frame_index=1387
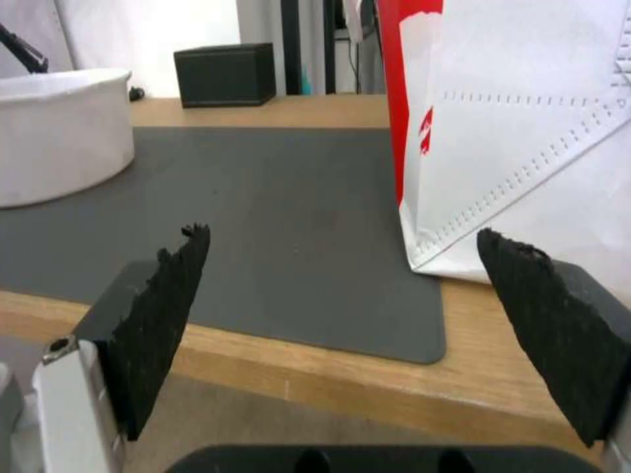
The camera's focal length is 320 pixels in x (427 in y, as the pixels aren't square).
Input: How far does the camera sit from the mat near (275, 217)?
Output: Around 13.1 inches.
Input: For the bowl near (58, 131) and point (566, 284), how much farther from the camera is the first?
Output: Estimated 10.5 inches.
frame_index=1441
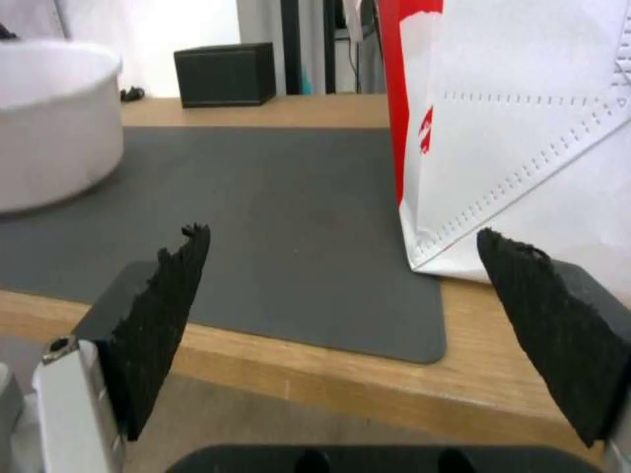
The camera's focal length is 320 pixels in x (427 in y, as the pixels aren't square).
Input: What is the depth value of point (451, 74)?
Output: The depth is 7.8 inches.
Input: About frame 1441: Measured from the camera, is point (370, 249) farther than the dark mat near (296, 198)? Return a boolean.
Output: false
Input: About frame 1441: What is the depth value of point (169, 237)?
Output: Estimated at 12.4 inches.
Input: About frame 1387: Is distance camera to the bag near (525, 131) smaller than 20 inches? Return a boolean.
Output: true
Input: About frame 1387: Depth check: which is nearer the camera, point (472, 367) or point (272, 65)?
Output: Point (472, 367) is closer.
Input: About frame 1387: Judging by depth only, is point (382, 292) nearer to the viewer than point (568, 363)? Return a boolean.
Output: false
